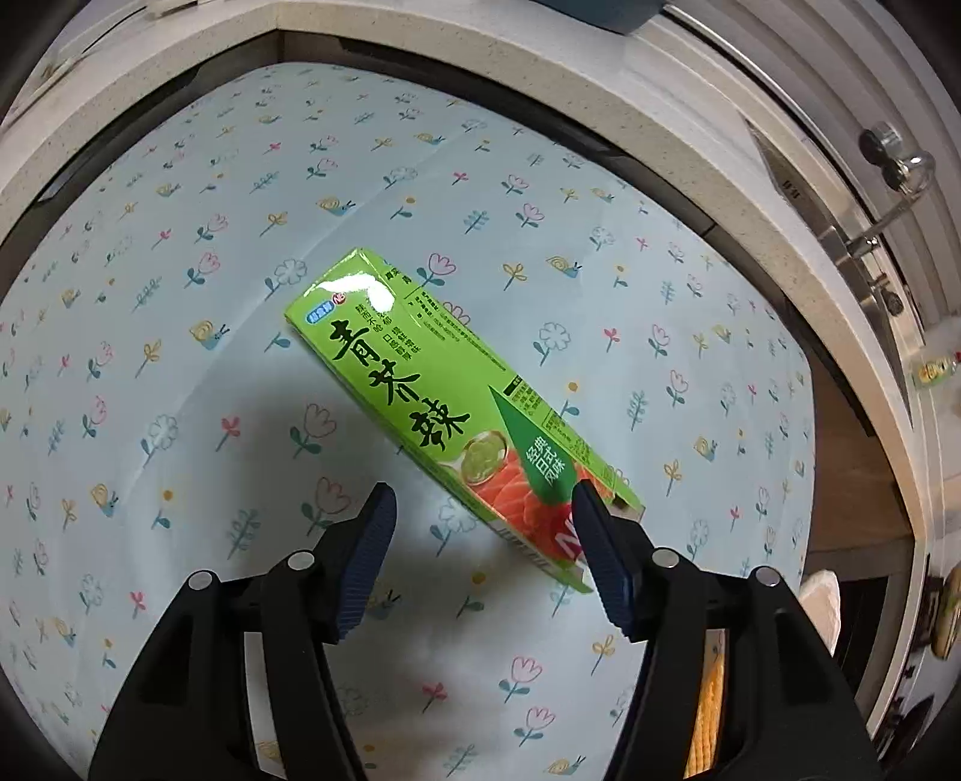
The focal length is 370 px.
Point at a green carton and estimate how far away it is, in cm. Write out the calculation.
Position in the image: (455, 405)
Edge pixels: (422, 466), (513, 370)
Apparent size = sqrt((513 - 422)^2 + (466 - 370)^2) = 132 px
True size ≈ 5.1 cm
Depth = focal length * true size / apparent size = 370 * 5.1 / 132 = 14.3 cm
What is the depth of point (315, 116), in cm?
20.4
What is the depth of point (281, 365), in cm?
14.2
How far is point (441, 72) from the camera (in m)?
0.235
